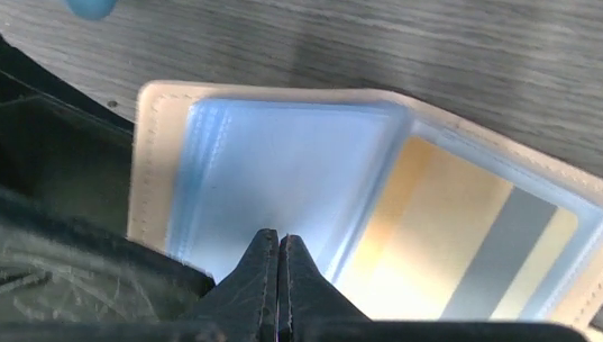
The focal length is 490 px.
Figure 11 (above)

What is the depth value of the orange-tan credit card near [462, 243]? 150 mm
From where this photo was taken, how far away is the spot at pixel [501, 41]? 141 mm
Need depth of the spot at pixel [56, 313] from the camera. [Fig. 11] 105 mm
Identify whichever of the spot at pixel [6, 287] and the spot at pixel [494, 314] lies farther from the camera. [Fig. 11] the spot at pixel [494, 314]
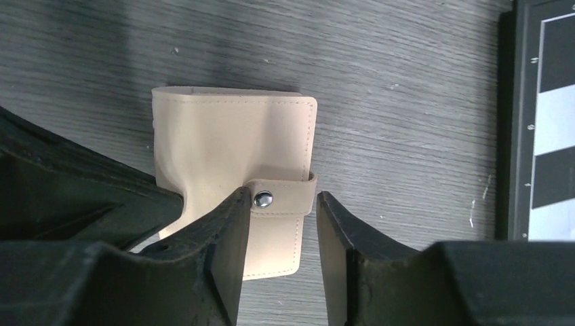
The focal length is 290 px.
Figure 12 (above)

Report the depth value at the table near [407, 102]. 168 mm
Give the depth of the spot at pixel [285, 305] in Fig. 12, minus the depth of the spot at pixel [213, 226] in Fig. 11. 65 mm
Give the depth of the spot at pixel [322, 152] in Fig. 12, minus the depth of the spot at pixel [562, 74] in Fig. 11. 36 mm
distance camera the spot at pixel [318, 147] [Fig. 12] 170 mm
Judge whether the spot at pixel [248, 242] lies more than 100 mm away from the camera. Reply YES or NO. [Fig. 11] YES
